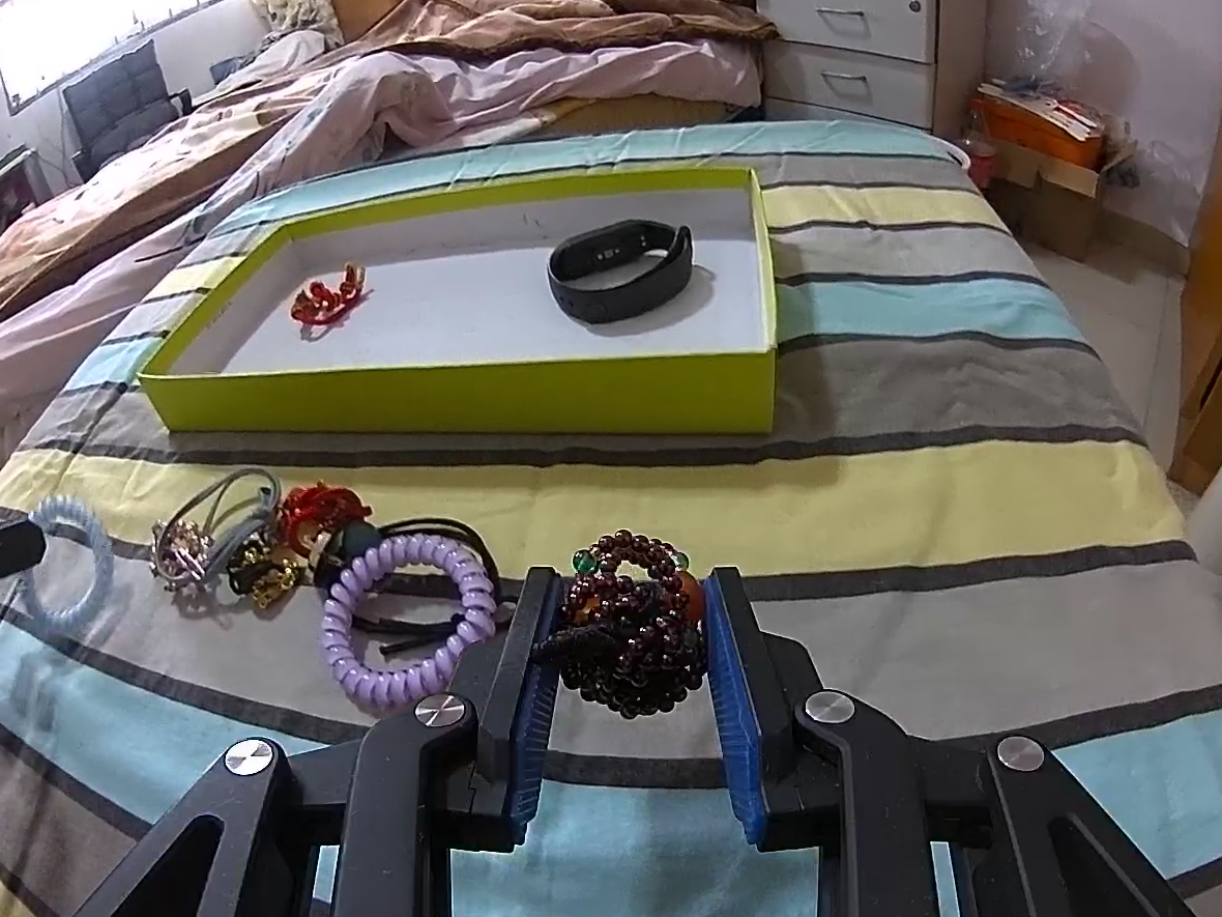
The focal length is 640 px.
**Question:** If a background remover erased everything farther away than the nearer of the white nightstand near (876, 48) and the black wristband near (617, 245), would the white nightstand near (876, 48) survive? Return JSON.
**Answer:** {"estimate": "no"}

**Question:** Is `depth(the white nightstand near (876, 48)) - depth(the black wristband near (617, 245))` positive or negative? Return JSON.
**Answer:** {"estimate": "positive"}

**Question:** Suppose the image is mirrored so that its top and bottom trade places. Is the white nightstand near (876, 48) then on the left or right side? Return JSON.
**Answer:** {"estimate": "right"}

**Question:** Is a leftward sweep from the image centre the one that risks meeting the white nightstand near (876, 48)? Return JSON.
**Answer:** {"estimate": "no"}

**Question:** If the robot collected items in top-down order as shown in the photo, which of the black wristband near (617, 245) or the white nightstand near (876, 48) would be collected earlier? Return JSON.
**Answer:** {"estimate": "the white nightstand"}

